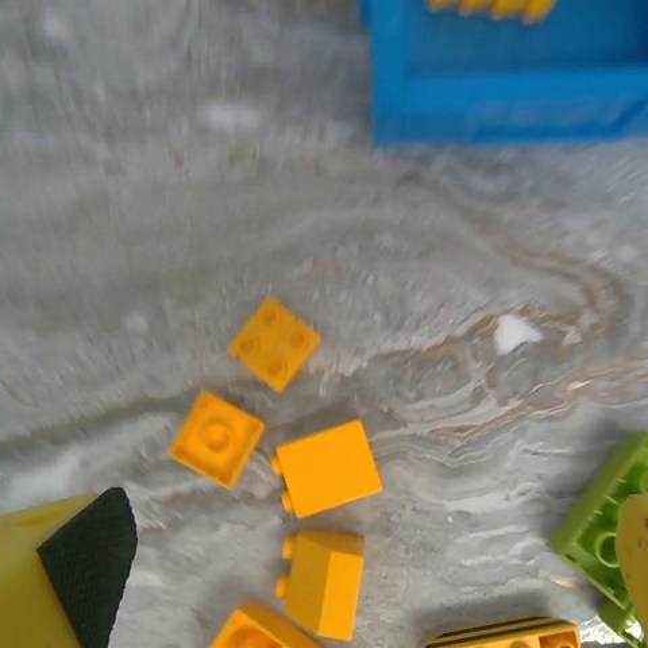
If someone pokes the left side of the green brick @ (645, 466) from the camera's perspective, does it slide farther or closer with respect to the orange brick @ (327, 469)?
Farther
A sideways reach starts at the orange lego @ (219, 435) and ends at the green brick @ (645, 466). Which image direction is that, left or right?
Right
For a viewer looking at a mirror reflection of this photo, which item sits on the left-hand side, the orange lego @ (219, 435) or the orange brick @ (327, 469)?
The orange brick
